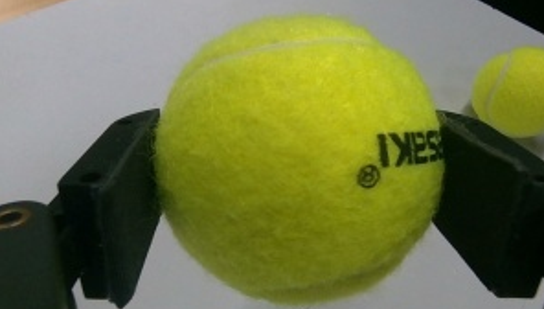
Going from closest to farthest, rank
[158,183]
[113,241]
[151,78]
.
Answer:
[113,241] → [158,183] → [151,78]

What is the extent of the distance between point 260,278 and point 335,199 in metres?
0.025

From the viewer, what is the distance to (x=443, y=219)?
0.100 m

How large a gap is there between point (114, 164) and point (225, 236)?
2.7cm

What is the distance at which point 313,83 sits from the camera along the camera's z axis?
8.0cm

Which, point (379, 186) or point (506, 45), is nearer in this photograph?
point (379, 186)

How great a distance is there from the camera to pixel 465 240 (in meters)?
0.092

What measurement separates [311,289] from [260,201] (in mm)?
26

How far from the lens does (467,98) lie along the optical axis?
13.64 inches

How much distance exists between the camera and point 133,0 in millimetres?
346

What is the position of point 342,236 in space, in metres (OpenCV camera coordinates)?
(0.015, 0.017, 0.082)

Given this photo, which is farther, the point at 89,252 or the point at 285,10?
the point at 285,10

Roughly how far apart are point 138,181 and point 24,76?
234 mm

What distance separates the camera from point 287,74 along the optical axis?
0.081 meters

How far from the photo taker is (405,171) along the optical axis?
0.085 m

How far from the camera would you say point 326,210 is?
8.0 centimetres

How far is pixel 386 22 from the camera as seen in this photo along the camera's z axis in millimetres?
400

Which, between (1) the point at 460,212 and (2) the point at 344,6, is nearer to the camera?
(1) the point at 460,212

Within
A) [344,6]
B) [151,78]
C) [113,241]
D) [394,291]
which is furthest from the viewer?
[344,6]

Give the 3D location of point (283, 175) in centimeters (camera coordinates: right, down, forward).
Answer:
(0.2, 0.4, 7.9)

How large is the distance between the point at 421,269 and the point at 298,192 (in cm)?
18.4

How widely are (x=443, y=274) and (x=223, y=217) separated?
0.194 metres

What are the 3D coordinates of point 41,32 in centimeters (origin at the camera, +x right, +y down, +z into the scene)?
(-17.3, -9.2, 30.1)
